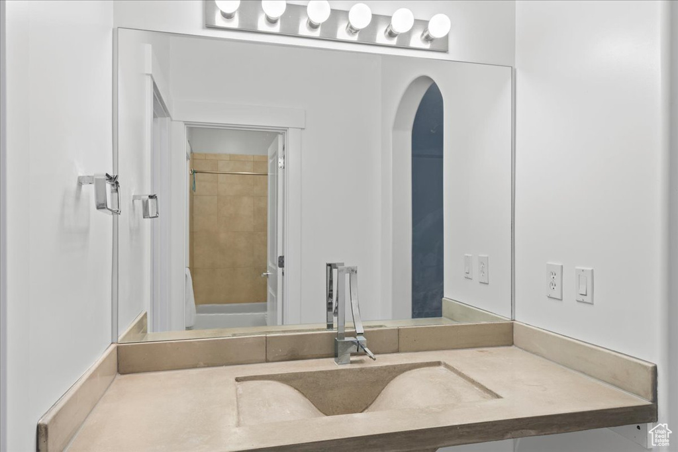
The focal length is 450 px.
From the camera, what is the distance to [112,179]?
100 centimetres

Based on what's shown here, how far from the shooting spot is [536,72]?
4.70 feet

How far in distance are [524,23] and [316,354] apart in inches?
49.9

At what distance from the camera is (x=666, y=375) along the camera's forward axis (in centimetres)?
100

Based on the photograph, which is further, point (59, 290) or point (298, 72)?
point (298, 72)

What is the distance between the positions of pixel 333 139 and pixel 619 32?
81cm

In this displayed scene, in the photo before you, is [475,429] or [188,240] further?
[188,240]

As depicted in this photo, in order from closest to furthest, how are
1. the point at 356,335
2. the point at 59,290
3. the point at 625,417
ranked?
the point at 59,290 → the point at 625,417 → the point at 356,335

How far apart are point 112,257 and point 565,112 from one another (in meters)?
1.31

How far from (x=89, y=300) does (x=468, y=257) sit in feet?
3.79

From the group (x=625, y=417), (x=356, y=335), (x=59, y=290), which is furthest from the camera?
(x=356, y=335)

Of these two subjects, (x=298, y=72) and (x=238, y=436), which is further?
(x=298, y=72)

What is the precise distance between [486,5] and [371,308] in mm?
1082

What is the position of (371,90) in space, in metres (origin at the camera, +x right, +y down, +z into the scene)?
(0.10, -0.44, 1.46)

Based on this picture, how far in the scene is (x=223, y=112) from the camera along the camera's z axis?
1.34 m

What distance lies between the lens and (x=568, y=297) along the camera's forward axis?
128 cm

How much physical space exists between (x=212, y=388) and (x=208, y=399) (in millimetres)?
76

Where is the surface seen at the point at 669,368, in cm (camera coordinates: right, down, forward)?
(73, 32, 100)

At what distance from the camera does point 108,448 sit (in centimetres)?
81

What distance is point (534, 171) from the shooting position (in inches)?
56.5

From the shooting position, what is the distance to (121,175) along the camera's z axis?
1.21m

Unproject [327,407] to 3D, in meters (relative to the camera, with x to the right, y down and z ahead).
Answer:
(-0.03, 0.50, 1.24)

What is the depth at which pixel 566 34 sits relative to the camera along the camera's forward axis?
130 cm
